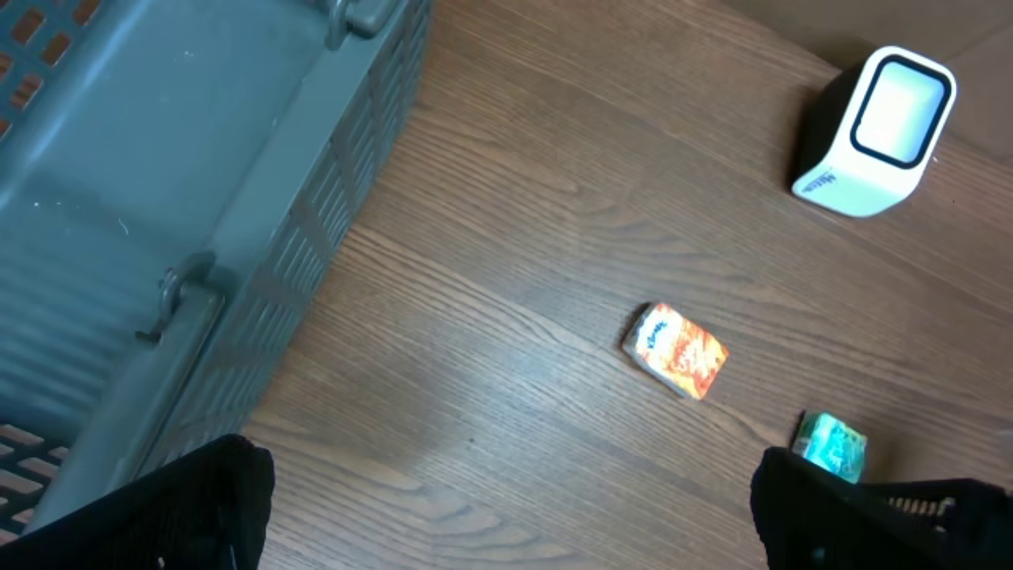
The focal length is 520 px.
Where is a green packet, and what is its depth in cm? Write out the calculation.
Position in the image: (828, 444)
Edges: (799, 428), (863, 459)
Size in the image = √((863 - 799)² + (459 - 428)²) = 71 px
True size ≈ 5.8 cm
Distance = focal length × true size / size in the image = 520 × 5.8 / 71 = 42.5 cm
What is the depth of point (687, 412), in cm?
44.5
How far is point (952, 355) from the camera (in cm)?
49.9
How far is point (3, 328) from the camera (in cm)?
36.0
